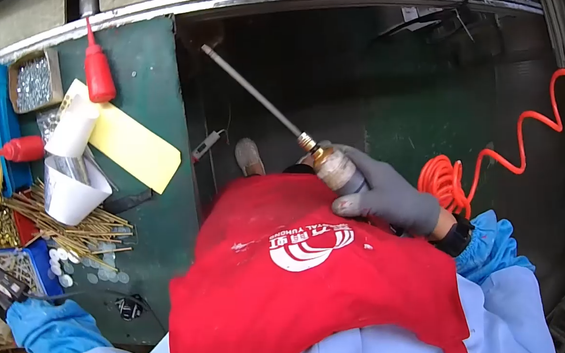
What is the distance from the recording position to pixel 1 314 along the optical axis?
0.265 m

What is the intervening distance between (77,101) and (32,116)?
122mm

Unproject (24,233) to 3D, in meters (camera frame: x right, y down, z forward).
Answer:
(-0.492, 0.140, 0.414)

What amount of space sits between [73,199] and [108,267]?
176 millimetres

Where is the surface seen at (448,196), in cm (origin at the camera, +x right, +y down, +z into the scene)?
(27.0, 4.1, 42.6)

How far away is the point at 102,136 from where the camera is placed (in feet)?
1.504

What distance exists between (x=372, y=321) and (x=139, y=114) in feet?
1.535

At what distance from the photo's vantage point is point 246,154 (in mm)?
1239

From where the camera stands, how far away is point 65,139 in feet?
1.339

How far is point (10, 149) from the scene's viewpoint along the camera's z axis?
34.3 centimetres

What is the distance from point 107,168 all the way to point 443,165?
1.890 ft

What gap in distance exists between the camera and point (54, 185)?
38.5 centimetres

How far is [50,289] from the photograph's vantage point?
17.66 inches

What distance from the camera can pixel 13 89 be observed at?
0.377 m

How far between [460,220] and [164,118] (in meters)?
0.479

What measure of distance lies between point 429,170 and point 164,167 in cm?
44.0

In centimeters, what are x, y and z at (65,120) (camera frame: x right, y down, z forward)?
(-37.6, -8.7, 40.9)

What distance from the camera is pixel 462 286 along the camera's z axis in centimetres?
20.4
